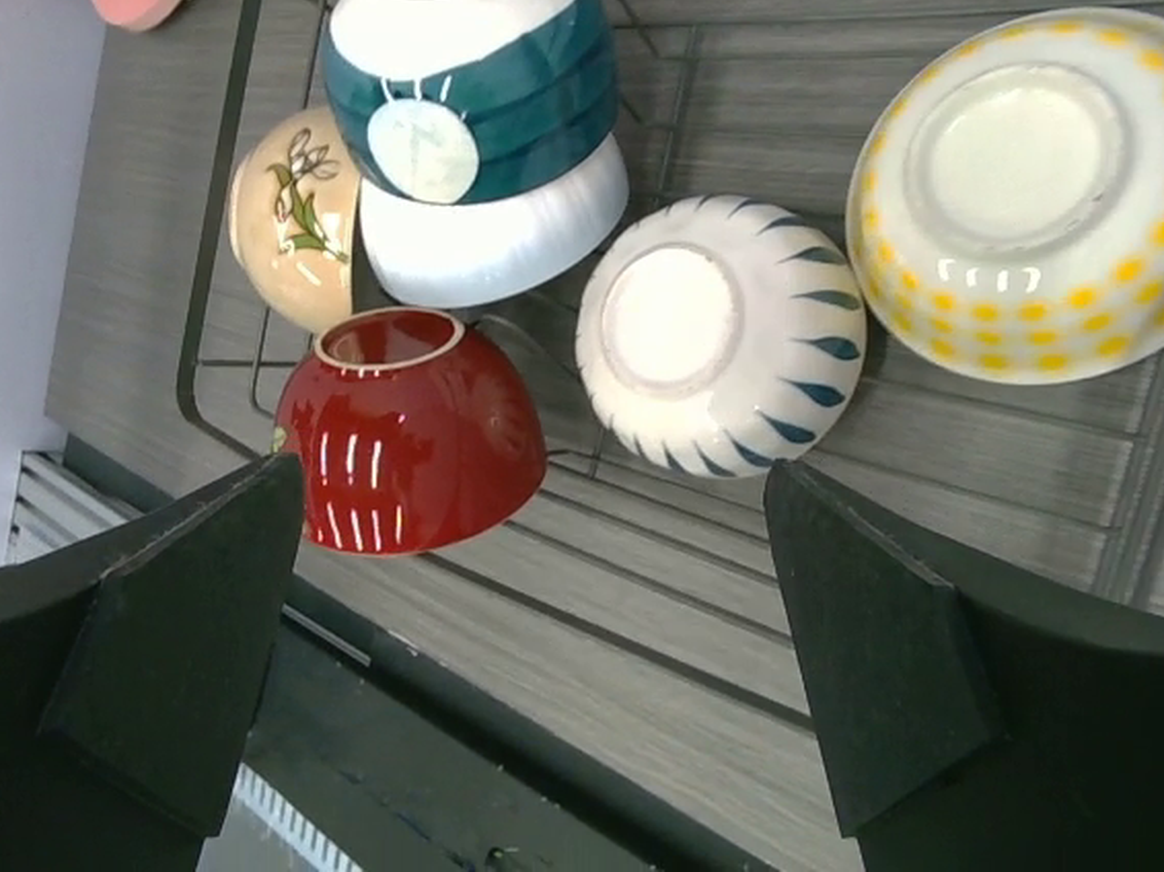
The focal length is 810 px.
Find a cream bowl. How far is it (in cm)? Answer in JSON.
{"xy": [720, 317], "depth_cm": 27.4}
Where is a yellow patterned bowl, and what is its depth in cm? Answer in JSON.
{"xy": [1023, 202], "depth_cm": 22.1}
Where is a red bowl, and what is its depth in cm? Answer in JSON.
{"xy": [406, 414], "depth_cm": 29.0}
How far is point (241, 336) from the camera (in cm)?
56.6
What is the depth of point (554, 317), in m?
0.406
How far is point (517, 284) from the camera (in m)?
0.310
